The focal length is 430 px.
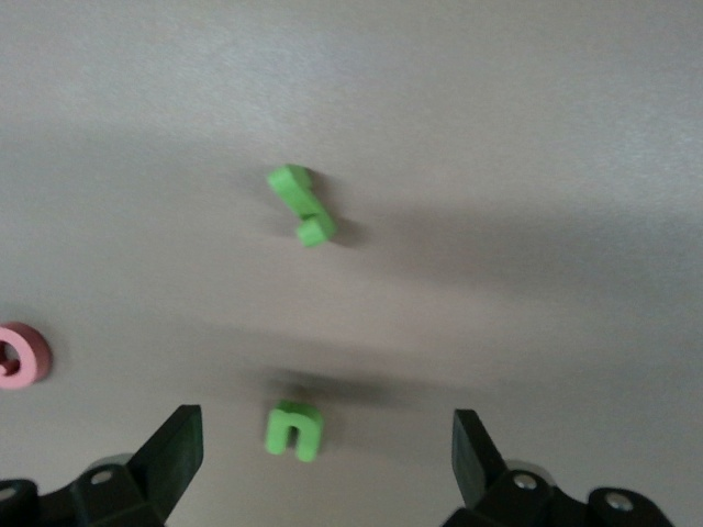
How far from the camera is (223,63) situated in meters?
0.163

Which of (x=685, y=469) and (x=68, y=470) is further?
(x=68, y=470)

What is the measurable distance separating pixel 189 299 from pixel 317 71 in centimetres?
10.9

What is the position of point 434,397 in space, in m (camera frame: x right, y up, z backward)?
(0.035, -0.056, -0.185)

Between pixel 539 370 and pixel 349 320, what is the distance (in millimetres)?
82

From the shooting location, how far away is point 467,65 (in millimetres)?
153

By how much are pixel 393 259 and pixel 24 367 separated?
0.593 ft

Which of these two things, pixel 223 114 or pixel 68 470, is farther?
pixel 68 470

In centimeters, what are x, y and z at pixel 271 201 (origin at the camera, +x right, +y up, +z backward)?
(-3.4, 2.7, -17.3)

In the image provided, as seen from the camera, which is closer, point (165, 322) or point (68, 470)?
point (165, 322)

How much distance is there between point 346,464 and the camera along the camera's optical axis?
19.8 cm

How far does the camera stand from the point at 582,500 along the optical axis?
184 mm

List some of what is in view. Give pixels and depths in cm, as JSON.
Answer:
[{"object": "pink letter", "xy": [15, 356], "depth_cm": 20.3}]

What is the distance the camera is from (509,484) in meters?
0.103

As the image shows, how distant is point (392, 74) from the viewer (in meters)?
0.157

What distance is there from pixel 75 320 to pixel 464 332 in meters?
0.177

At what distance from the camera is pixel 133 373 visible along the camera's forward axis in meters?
0.200

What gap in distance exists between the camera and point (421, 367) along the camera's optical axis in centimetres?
18.2
